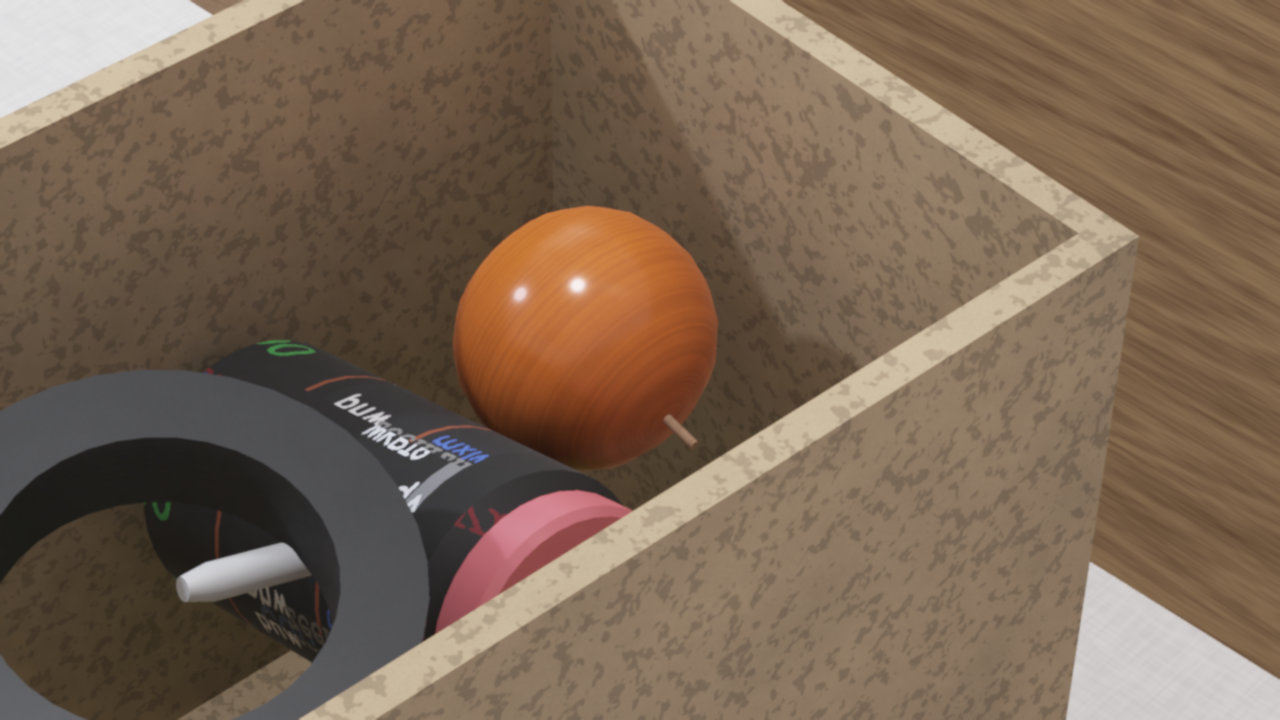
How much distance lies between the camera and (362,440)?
30.24 inches

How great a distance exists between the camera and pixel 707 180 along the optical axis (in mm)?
827

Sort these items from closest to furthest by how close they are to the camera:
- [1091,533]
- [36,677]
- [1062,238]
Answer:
[1062,238] → [1091,533] → [36,677]

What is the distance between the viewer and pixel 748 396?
85.9 centimetres

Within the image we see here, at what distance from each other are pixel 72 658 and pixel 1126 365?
1.995ft

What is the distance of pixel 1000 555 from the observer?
2.483 feet

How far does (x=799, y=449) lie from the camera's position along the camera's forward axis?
0.67 meters

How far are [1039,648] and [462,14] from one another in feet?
0.71

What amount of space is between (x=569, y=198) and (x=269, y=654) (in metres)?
0.15

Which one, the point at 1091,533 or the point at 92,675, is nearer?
the point at 1091,533

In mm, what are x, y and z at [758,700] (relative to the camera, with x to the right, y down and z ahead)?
(26, 75, 714)

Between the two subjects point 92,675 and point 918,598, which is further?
point 92,675

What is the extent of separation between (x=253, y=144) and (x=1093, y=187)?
0.58 m

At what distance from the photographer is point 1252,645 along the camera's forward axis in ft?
4.52

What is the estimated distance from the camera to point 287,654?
0.92 m

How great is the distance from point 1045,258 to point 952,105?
2.070ft

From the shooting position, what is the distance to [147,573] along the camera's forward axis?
0.86m

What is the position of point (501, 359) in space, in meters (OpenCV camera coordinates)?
(-0.033, 0.000, 0.774)

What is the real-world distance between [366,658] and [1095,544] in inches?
30.70

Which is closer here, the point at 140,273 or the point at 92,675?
the point at 140,273

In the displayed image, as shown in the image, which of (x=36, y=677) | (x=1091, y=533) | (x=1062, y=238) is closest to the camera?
(x=1062, y=238)

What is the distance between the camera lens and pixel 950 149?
0.74 metres

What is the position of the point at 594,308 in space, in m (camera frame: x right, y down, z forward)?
(-0.011, -0.012, 0.767)
